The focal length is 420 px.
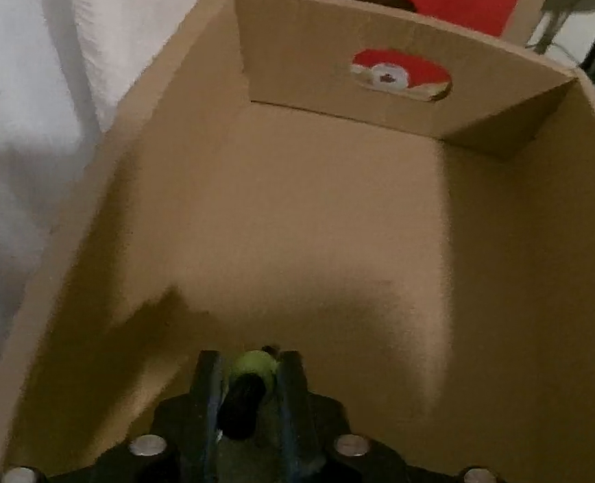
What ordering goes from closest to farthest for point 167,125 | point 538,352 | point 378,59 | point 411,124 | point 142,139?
1. point 142,139
2. point 167,125
3. point 538,352
4. point 378,59
5. point 411,124

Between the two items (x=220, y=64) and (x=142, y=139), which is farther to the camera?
(x=220, y=64)

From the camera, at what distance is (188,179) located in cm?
19.7

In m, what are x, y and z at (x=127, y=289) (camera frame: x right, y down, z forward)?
(-0.063, 0.018, 0.146)

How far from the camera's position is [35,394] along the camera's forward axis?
9.1cm

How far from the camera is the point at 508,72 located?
0.713ft

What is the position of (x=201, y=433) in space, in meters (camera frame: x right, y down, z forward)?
(-0.020, 0.041, 0.081)

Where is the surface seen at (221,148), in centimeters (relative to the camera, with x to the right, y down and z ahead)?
(-4.4, -5.5, 24.0)

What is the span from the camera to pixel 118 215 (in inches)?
5.19

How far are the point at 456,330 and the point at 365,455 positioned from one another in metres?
0.15

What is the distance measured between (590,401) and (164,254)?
21.3 cm

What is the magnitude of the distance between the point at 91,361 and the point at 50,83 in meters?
0.14

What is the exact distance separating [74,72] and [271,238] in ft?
0.46

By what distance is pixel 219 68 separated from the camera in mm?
208

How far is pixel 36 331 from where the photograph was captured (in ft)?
0.31

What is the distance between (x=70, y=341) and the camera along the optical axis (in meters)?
0.11

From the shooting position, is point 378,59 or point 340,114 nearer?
point 378,59

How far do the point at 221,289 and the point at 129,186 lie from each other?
0.08m

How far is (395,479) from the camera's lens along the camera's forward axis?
0.07 m

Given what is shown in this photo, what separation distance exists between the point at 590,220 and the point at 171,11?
0.785 feet

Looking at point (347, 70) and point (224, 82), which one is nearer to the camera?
point (224, 82)

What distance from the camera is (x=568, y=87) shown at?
208 mm

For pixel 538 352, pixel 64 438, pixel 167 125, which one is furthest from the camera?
pixel 538 352
